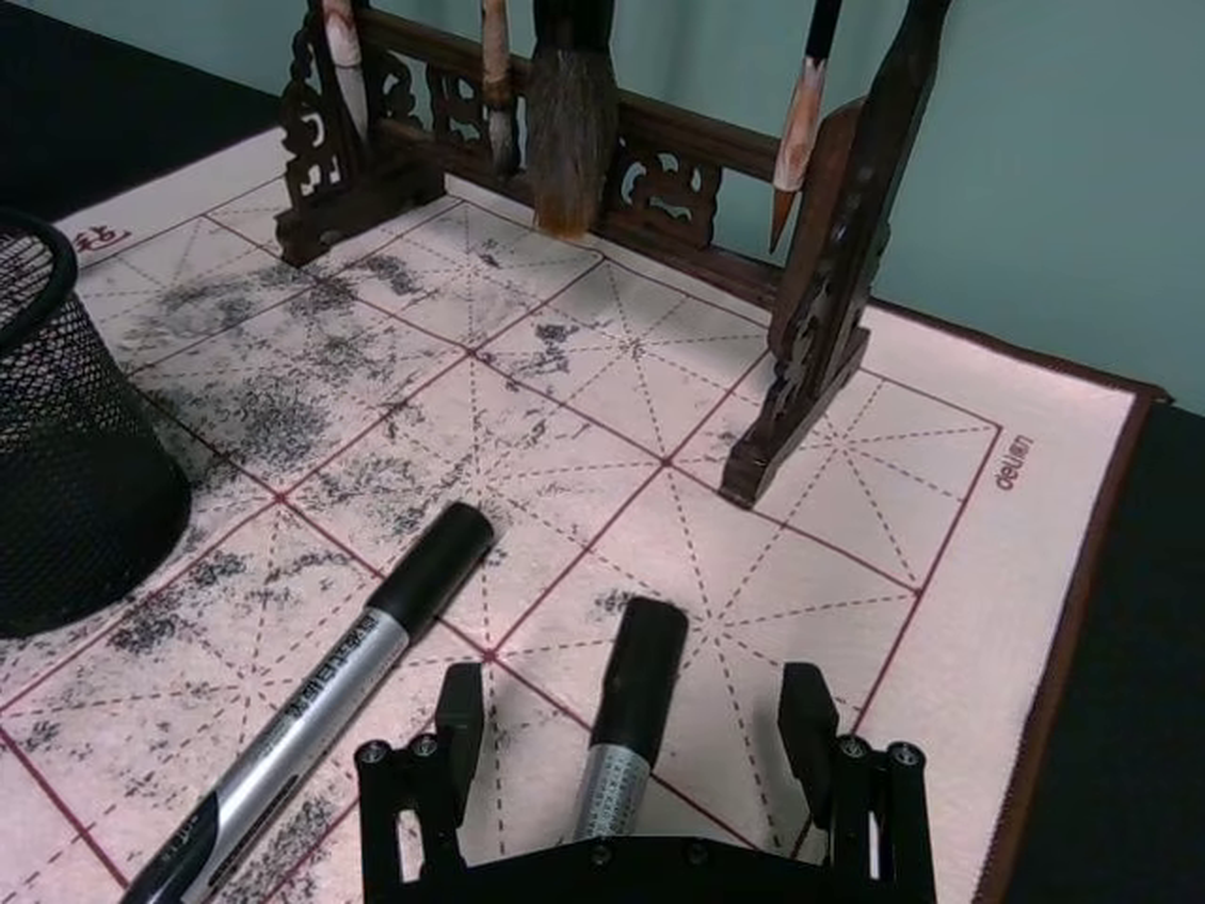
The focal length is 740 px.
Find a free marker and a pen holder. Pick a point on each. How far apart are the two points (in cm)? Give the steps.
Free marker: at (347, 682), depth ≈ 20.3 cm
Pen holder: at (68, 473), depth ≈ 20.6 cm
Difference across the image ≈ 9.8 cm
Depth difference = 20.6 − 20.3 = 0.3 cm
Distance = √(difference across the image² + depth difference²) = √(9.8² + 0.3²) = 9.8 cm
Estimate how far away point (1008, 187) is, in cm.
30.9
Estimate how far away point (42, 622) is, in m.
0.222
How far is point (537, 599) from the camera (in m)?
0.238
